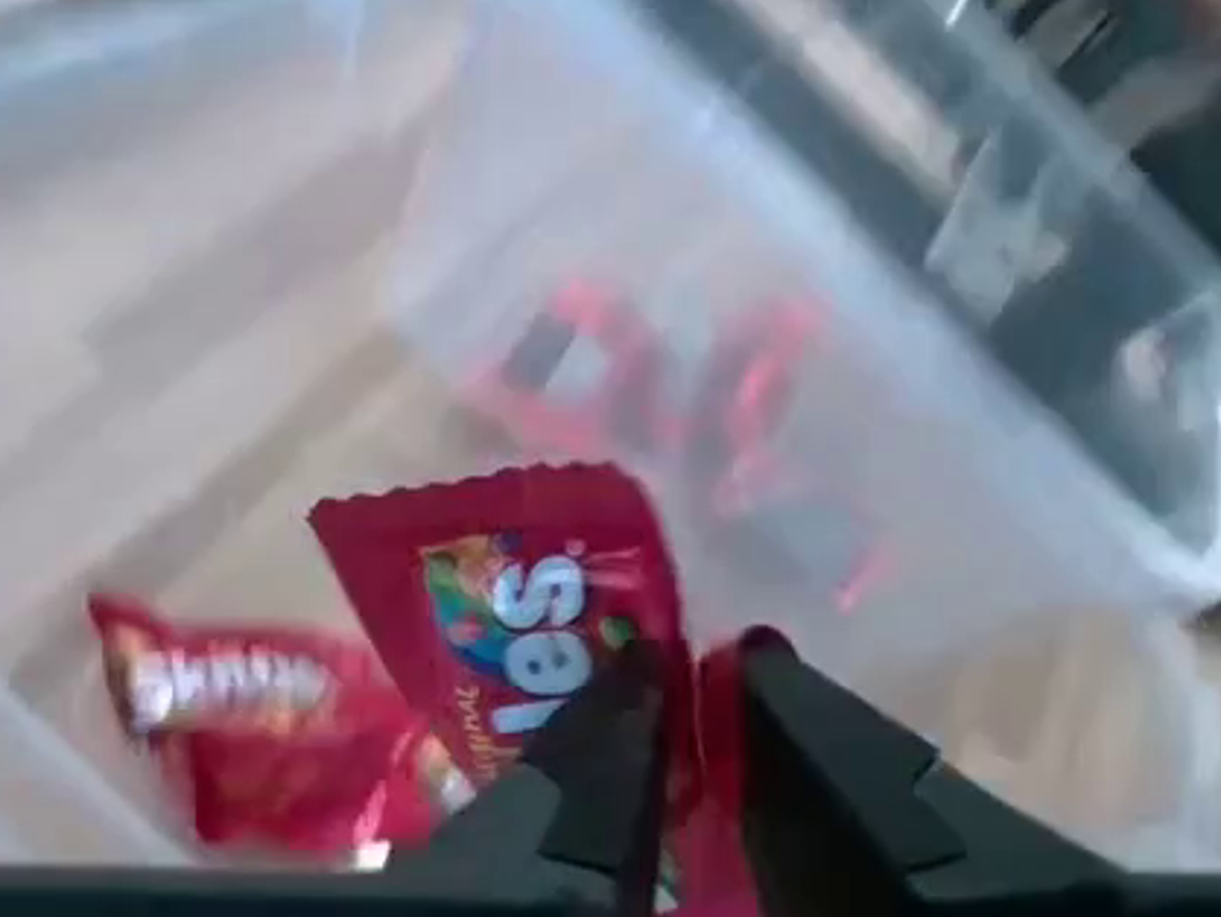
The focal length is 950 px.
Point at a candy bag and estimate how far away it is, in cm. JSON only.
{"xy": [308, 769], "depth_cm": 23.2}
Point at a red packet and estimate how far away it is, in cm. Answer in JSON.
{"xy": [503, 568], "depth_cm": 11.5}
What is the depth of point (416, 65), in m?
0.40
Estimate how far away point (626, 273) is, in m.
0.26
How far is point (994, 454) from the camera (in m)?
0.22
